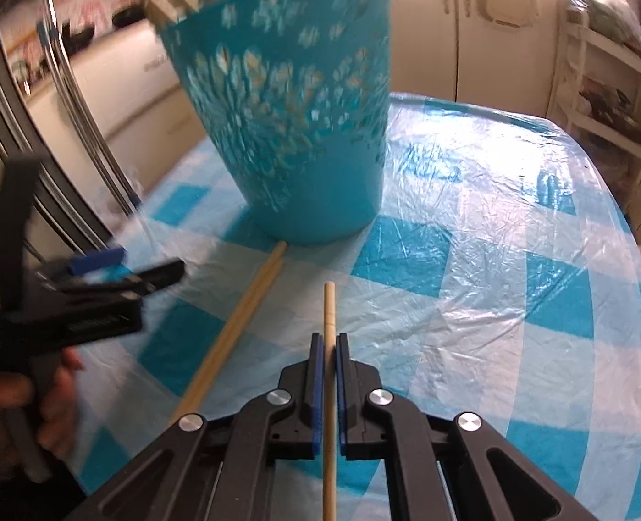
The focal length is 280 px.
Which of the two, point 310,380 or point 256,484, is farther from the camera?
point 310,380

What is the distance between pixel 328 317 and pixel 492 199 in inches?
6.38

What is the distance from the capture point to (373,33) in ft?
0.307

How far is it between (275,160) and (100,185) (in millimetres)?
1048

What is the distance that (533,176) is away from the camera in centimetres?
19.7

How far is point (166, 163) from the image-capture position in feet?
3.603

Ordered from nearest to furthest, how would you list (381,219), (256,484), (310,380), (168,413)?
1. (256,484)
2. (310,380)
3. (168,413)
4. (381,219)

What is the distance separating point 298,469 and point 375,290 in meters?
0.107

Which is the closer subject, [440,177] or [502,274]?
[502,274]

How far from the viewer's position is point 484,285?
0.485 ft

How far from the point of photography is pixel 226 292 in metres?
0.180

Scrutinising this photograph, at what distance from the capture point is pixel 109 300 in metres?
0.110

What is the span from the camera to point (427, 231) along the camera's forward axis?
18.2 centimetres

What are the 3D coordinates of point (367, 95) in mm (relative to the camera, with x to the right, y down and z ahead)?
(22, -80, 119)

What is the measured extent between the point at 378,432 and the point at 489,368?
0.087 meters

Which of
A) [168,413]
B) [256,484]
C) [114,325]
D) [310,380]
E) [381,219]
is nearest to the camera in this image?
[256,484]

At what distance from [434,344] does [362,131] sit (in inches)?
4.59

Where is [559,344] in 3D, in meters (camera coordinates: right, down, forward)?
(0.135, 0.046, 0.111)

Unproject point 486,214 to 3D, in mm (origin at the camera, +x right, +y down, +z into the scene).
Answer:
(122, -36, 182)

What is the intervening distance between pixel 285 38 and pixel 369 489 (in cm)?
19.0

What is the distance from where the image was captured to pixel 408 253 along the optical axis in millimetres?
173

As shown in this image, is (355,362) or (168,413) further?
(168,413)

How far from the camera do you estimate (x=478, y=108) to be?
27.9 centimetres
